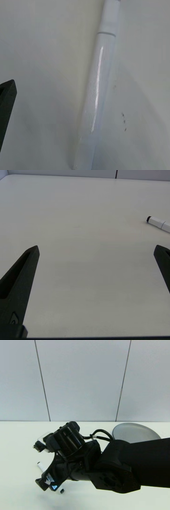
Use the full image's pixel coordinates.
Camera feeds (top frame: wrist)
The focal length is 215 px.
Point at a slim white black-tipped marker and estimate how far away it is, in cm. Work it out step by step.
Location: (97, 91)
Endpoints: (87, 84), (108, 88)
Apparent size = sqrt((108 - 87)**2 + (88 - 84)**2) = 21 px
Physical size ~ 2.0 cm
Depth = focal length * physical size / apparent size = 215 * 2.0 / 21 = 20.5 cm
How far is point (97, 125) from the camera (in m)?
0.189
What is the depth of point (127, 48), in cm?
20.8
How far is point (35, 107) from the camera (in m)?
0.191
